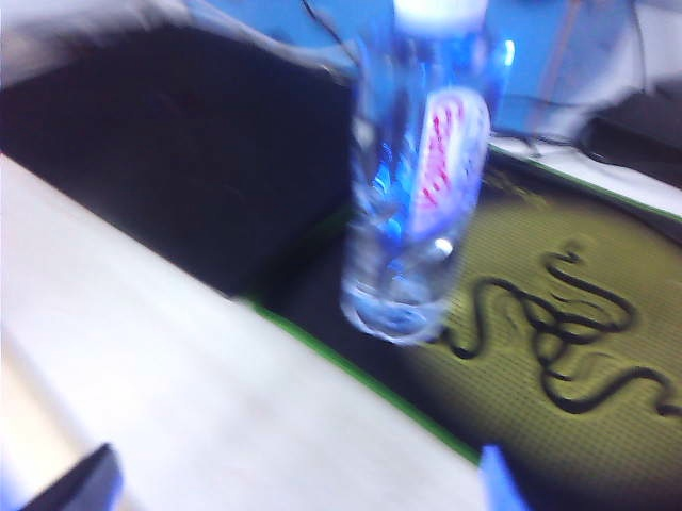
Prompt: Which direction, left or right from the camera's perspective, does the bottle at (421, 170) travel if someone pushes it directly toward the laptop at (181, 149)?
Response: left

Prompt: Splitting the picture with one vertical line so the laptop at (181, 149) and the bottle at (421, 170) land on different sides, which side gets the laptop at (181, 149): right or left?
Response: left

